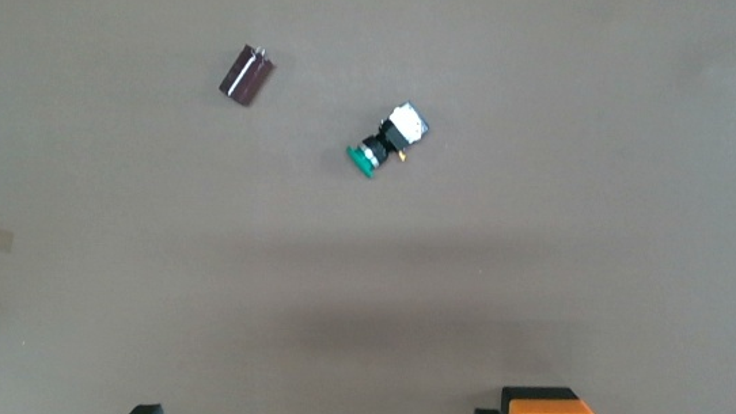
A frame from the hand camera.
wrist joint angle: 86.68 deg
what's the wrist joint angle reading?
86.68 deg
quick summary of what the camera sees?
A dark maroon object and a green-capped push-button lie on a plain grey-brown surface, with black and orange gripper parts at the bottom edge.
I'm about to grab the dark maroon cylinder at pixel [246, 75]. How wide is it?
1.4 inches.
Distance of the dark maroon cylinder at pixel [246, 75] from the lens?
19.8 inches.
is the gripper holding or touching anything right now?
no, nothing
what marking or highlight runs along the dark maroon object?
a bright white streak
